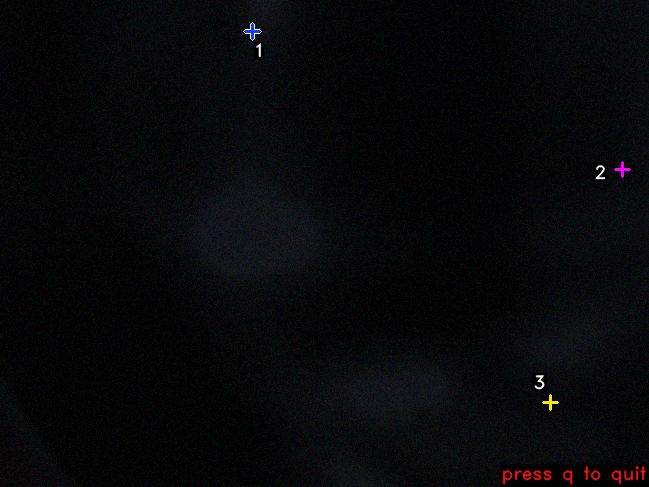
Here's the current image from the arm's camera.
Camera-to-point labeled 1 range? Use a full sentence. Relative to the camera, the point labeled 1 sits at a depth of 12.8 centimetres.
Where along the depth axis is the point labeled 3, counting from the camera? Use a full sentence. The scene depth at the point labeled 3 is 12.0 centimetres.
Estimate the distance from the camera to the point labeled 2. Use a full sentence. The estimated depth of the point labeled 2 from the camera is 12.3 centimetres.
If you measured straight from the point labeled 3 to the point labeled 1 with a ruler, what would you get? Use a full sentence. distance from the point labeled 3 to the point labeled 1 is roughly 5.5 centimetres
